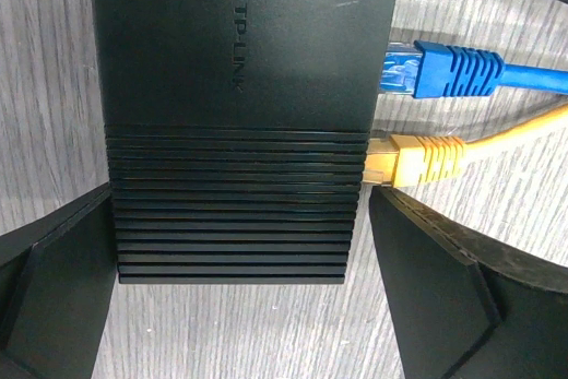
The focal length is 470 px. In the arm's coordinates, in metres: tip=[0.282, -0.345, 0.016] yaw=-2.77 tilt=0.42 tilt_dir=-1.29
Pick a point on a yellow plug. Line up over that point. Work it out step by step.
Yellow plug: at (409, 160)
Going straight down, the gripper lands at: (246, 191)
Error right in the image ≈ 0.045 m
Error up in the image ≈ 0.018 m
Image right, in the arm's axes = (cos(yaw), sin(yaw)) = (cos(-2.77), sin(-2.77)) = (-0.932, -0.363)
Image up, in the arm's axes = (-sin(yaw), cos(yaw)) = (0.363, -0.932)
Move = error right × image right + error up × image up = 0.045 × (-0.932, -0.363) + 0.018 × (0.363, -0.932) = (-0.035, -0.033) m
New position = tip + move = (0.282, -0.345) + (-0.035, -0.033) = (0.247, -0.378) m
Distance to move = √((-0.035)² + (-0.033)²) = 0.048 m
Lined up before the move (within 0.02 m)? 0.048 ≥ 0.02, so no
